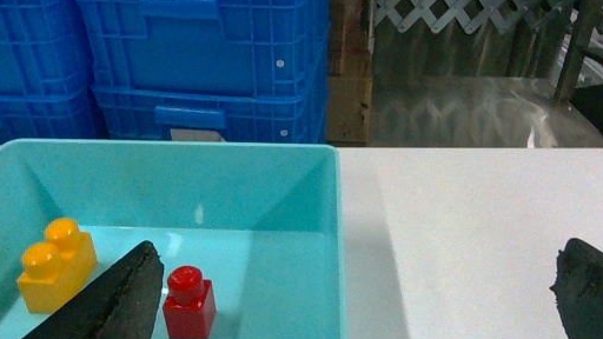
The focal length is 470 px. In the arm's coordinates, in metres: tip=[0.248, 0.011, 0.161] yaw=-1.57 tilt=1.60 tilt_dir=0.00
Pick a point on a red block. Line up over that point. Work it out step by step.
Red block: at (189, 305)
Where the gripper would land: below the image
Error right in the image ≈ -0.099 m
Error up in the image ≈ 0.171 m
Image right, in the arm's axes = (cos(yaw), sin(yaw)) = (cos(-1.57), sin(-1.57)) = (0.001, -1.000)
Image up, in the arm's axes = (-sin(yaw), cos(yaw)) = (1.000, 0.001)
Move = error right × image right + error up × image up = -0.099 × (0.001, -1.000) + 0.171 × (1.000, 0.001) = (0.171, 0.099) m
New position = tip + move = (0.248, 0.011) + (0.171, 0.099) = (0.419, 0.110) m
Length of the move = √(0.171² + 0.099²) = 0.198 m
Lined up already (within 0.02 m)? 0.198 ≥ 0.02, so no
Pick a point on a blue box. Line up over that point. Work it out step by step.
Blue box: at (282, 234)
Where the gripper would land: below the image
Error right in the image ≈ -0.039 m
Error up in the image ≈ 0.296 m
Image right, in the arm's axes = (cos(yaw), sin(yaw)) = (cos(-1.57), sin(-1.57)) = (0.001, -1.000)
Image up, in the arm's axes = (-sin(yaw), cos(yaw)) = (1.000, 0.001)
Move = error right × image right + error up × image up = -0.039 × (0.001, -1.000) + 0.296 × (1.000, 0.001) = (0.296, 0.039) m
New position = tip + move = (0.248, 0.011) + (0.296, 0.039) = (0.544, 0.050) m
Length of the move = √(0.296² + 0.039²) = 0.299 m
Lined up already (within 0.02 m)? 0.299 ≥ 0.02, so no
